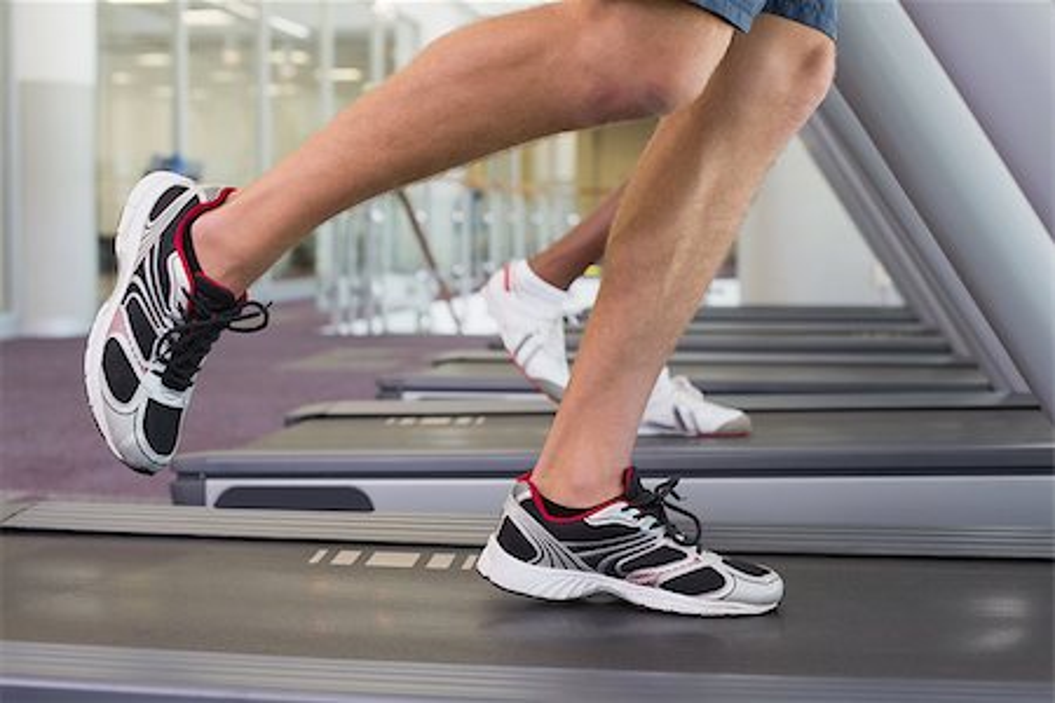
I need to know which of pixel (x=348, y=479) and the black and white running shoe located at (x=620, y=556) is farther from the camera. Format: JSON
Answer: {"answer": "pixel (x=348, y=479)"}
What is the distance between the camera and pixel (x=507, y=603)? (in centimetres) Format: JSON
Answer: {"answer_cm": 205.8}
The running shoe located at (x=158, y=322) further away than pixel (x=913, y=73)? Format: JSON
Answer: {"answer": false}
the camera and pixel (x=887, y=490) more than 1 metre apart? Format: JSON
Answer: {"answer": true}
